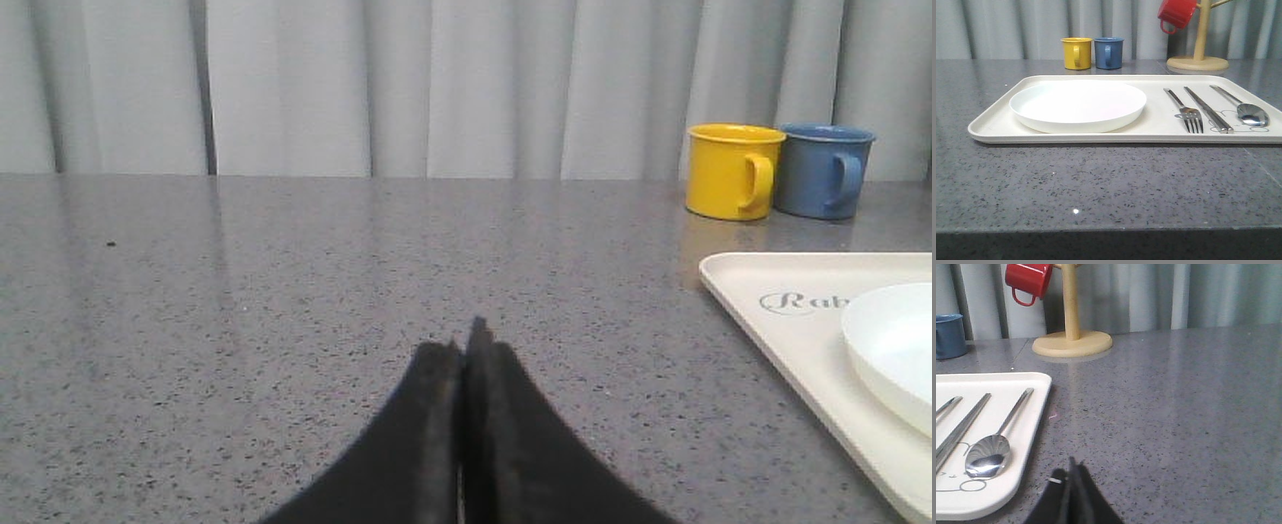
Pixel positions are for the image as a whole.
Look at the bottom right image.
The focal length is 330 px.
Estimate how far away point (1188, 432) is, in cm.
31.2
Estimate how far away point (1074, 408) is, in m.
0.38
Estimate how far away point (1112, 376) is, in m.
0.46
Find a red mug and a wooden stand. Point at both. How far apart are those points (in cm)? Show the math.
Red mug: pixel (1028, 272), depth ≈ 54.6 cm
Wooden stand: pixel (1072, 339), depth ≈ 60.9 cm
Gap in the image plane ≈ 12.0 cm
Depth gap = 60.9 − 54.6 = 6.3 cm
Total distance = √(gap in the image plane² + depth gap²) = √(12.0² + 6.3²) = 13.6 cm
